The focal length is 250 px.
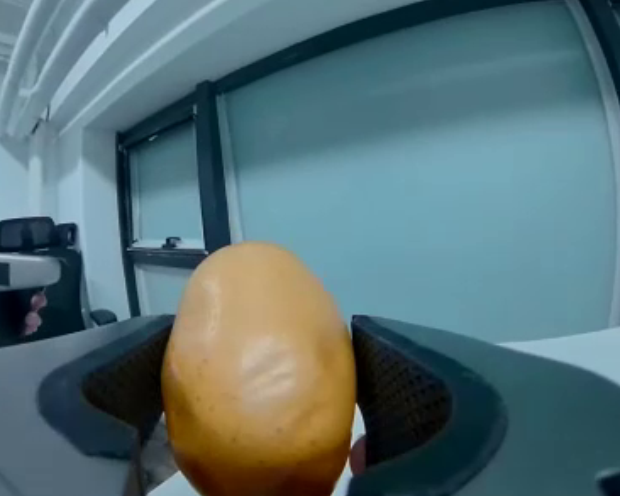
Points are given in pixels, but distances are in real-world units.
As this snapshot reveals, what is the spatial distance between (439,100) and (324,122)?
447mm

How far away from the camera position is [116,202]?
1508mm

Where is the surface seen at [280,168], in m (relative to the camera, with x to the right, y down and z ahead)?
(-0.126, -0.348, 1.079)

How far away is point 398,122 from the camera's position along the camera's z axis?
852mm

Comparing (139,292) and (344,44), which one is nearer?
(344,44)

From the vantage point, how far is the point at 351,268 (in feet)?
3.445

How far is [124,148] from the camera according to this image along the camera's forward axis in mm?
1438

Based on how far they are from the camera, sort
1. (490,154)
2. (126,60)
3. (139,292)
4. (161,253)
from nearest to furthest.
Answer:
1. (490,154)
2. (126,60)
3. (161,253)
4. (139,292)

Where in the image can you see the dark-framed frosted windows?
(473, 170)

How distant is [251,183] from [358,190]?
50.5cm

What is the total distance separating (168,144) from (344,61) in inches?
44.63

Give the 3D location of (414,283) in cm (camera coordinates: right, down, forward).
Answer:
(38.8, 13.9, 96.3)

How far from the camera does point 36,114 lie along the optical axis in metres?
1.035

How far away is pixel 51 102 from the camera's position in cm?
118.9

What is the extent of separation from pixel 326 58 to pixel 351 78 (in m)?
0.154

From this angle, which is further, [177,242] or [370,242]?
[177,242]

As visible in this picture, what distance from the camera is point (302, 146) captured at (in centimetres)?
101.7

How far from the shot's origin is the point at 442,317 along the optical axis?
947mm
